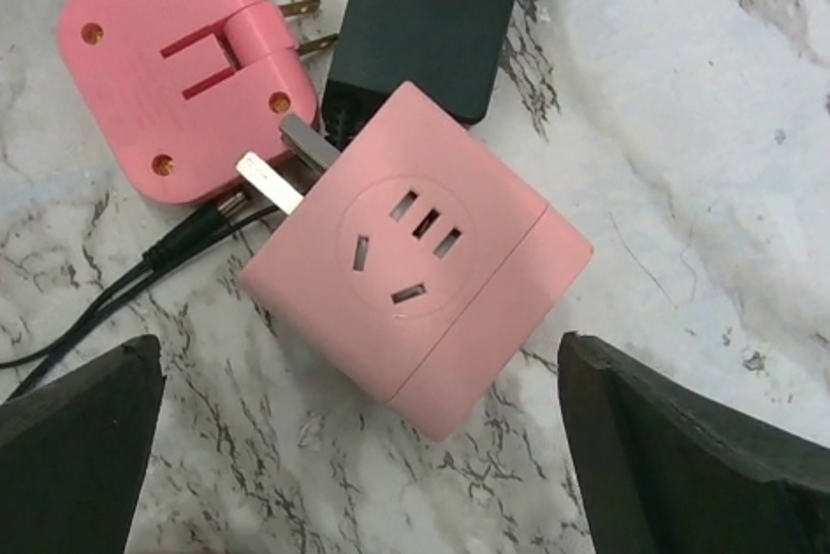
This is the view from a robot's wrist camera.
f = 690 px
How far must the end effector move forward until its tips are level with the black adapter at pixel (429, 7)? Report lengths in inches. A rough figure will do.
3
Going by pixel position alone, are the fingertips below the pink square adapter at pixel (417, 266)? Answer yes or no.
yes
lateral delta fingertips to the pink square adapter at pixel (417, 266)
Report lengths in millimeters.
12 to the right
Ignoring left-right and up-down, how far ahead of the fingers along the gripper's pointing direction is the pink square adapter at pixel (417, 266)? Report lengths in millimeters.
16
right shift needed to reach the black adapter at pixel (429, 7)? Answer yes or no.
yes
